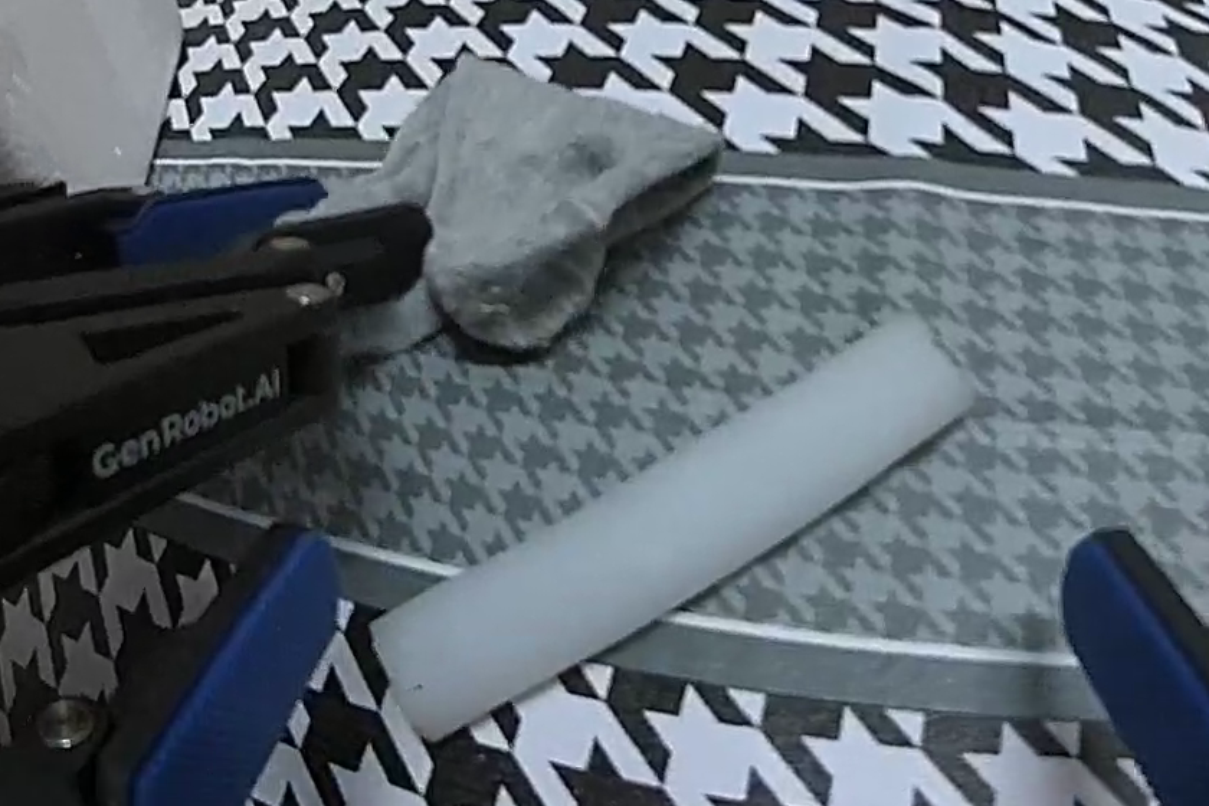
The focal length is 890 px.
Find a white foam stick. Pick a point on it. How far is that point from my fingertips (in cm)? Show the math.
Where the fingertips would meet: at (705, 523), depth ≈ 12.9 cm
White foam stick: at (596, 576), depth ≈ 12.9 cm
Ahead = object depth - fingertip depth = 12.9 - 12.9 = 0.0 cm
Right of the fingertips ≈ -1.7 cm
Down from the fingertips ≈ 0.9 cm
Distance = sqrt(ahead^2 + right^2 + down^2) = sqrt(0.0^2 + (-1.7)^2 + 0.9^2) = 1.9 cm
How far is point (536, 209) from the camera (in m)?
0.179
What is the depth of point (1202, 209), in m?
0.180
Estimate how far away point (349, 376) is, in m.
0.175
